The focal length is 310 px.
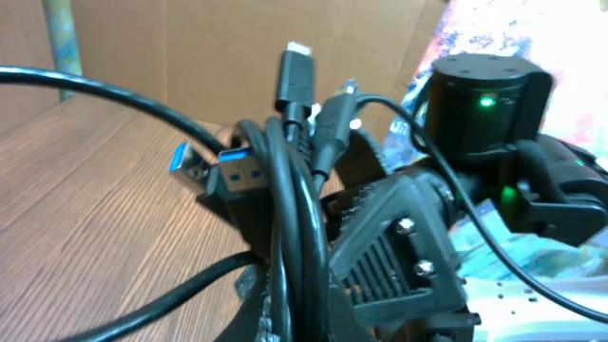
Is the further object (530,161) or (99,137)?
(99,137)

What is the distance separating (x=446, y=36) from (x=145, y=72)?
2.386 feet

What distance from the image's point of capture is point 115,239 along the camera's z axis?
48.3 centimetres

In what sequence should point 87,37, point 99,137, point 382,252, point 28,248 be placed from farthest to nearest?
point 87,37 → point 99,137 → point 28,248 → point 382,252

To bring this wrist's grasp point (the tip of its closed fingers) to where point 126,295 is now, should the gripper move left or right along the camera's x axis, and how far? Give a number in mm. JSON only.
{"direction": "left", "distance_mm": 243}

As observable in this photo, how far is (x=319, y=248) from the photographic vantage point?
0.077 meters

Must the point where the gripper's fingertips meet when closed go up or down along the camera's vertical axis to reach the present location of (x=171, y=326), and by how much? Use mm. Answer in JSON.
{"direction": "down", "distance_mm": 170}

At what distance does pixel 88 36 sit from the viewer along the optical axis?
2.367ft

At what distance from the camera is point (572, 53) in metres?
0.715

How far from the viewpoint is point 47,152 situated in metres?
0.597

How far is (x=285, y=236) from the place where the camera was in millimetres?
78

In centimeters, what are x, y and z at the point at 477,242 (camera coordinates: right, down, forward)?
(60.4, 25.0, 107.5)

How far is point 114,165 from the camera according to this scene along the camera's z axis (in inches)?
24.18

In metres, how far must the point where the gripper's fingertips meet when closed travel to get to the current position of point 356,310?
0.048

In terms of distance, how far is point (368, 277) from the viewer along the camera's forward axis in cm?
13.4

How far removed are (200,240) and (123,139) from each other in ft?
1.120

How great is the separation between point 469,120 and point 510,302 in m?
0.240

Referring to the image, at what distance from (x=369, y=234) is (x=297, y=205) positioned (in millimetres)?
66

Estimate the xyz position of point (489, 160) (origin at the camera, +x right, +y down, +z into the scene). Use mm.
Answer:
(133, -8, 221)

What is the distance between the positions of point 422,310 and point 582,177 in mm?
165

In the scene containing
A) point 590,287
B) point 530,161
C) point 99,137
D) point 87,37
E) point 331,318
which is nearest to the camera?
point 331,318

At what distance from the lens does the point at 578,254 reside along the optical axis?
109.8 cm

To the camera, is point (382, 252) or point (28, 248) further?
point (28, 248)

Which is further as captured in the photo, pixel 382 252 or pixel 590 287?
pixel 590 287

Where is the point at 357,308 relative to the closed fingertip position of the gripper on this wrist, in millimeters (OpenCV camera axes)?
(23, 24, 35)

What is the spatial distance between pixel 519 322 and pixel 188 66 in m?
0.782

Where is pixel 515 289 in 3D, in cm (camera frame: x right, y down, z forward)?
(23.2, 13.0, 33.7)
